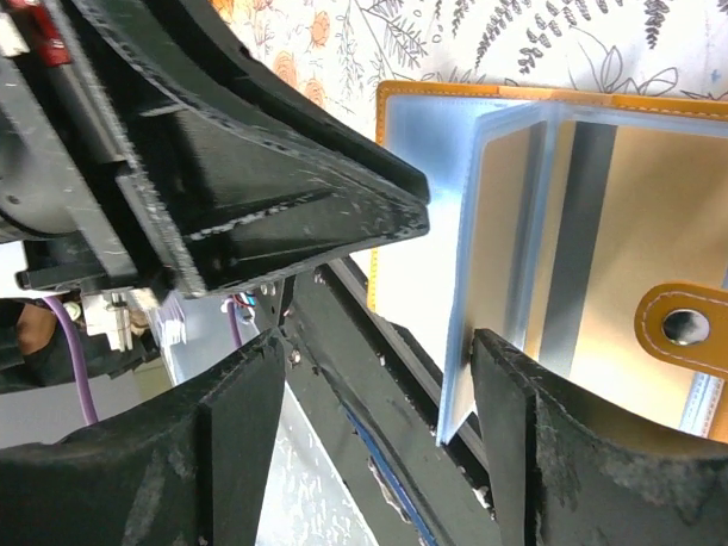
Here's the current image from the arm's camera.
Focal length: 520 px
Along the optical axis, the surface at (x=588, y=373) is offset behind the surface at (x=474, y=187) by three centimetres.
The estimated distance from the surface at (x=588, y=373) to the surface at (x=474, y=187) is seven centimetres.
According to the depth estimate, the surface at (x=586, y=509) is seven centimetres from the camera.
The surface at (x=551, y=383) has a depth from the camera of ten centimetres.
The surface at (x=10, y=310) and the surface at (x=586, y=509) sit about one hundred twenty-seven centimetres from each other.
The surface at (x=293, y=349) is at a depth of thirty-seven centimetres.
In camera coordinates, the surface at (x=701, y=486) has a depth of five centimetres.
